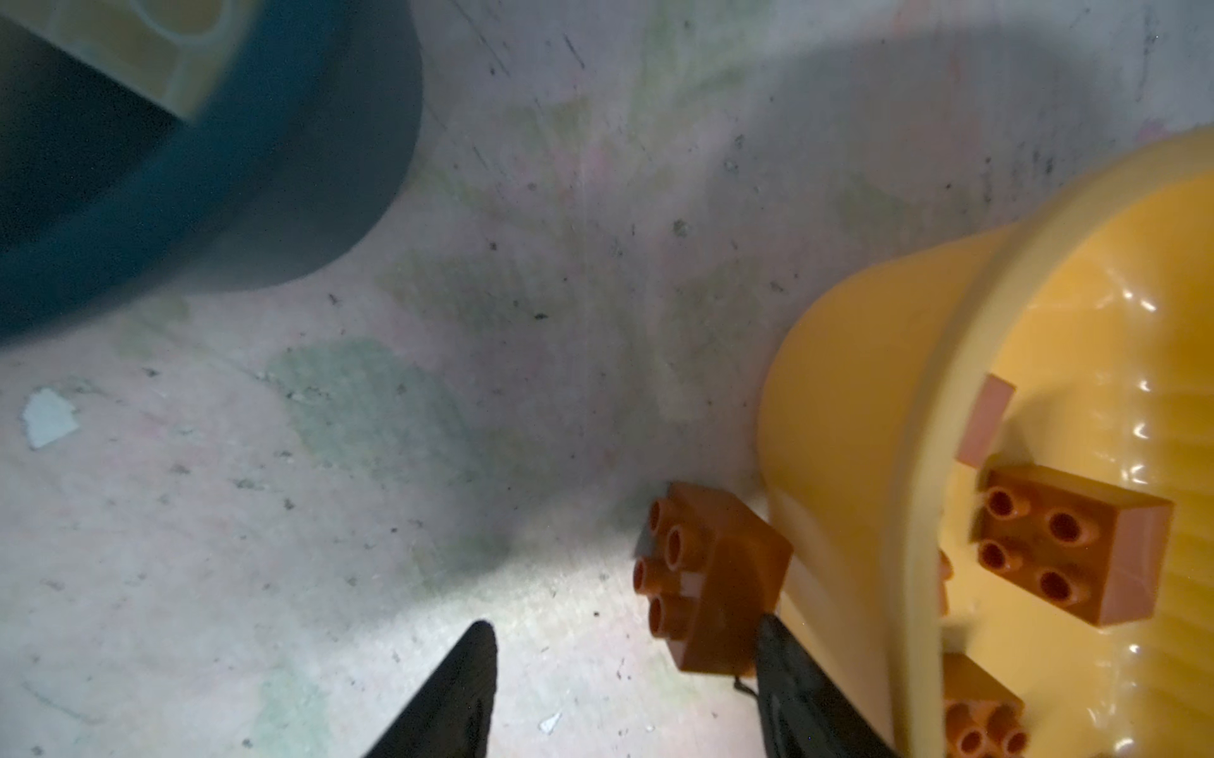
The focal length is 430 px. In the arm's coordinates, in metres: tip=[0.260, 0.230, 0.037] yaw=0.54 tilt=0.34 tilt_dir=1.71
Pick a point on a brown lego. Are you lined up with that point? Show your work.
Brown lego: at (710, 580)
Spot straight below the gripper: (599, 571)
Error right in the image ~ 0.021 m
Error up in the image ~ 0.013 m (measured parallel to the ground, though from here the point appears below the landing spot)
Image right, in the arm's axes = (cos(yaw), sin(yaw)) = (cos(0.54), sin(0.54)) = (0.858, 0.514)
Image up, in the arm's axes = (-sin(yaw), cos(yaw)) = (-0.514, 0.858)
Move = error right * image right + error up * image up = 0.021 * (0.858, 0.514) + 0.013 * (-0.514, 0.858) = (0.011, 0.022) m
New position = tip + move = (0.260, 0.230) + (0.011, 0.022) = (0.271, 0.252) m
Distance to move = sqrt(0.011**2 + 0.022**2) = 0.025 m
Lined up (within 0.02 m)? 0.025 >= 0.02, so no
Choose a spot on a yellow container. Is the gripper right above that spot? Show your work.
Yellow container: at (1068, 301)
Spot straight below the gripper: (599, 571)
Error right in the image ~ 0.148 m
Error up in the image ~ 0.071 m
Image right, in the arm's axes = (cos(yaw), sin(yaw)) = (cos(0.54), sin(0.54)) = (0.858, 0.514)
Image up, in the arm's axes = (-sin(yaw), cos(yaw)) = (-0.514, 0.858)
Move = error right * image right + error up * image up = 0.148 * (0.858, 0.514) + 0.071 * (-0.514, 0.858) = (0.090, 0.137) m
New position = tip + move = (0.260, 0.230) + (0.090, 0.137) = (0.350, 0.367) m
Distance to move = sqrt(0.090**2 + 0.137**2) = 0.164 m
Lined up (within 0.02 m)? 0.164 >= 0.02, so no
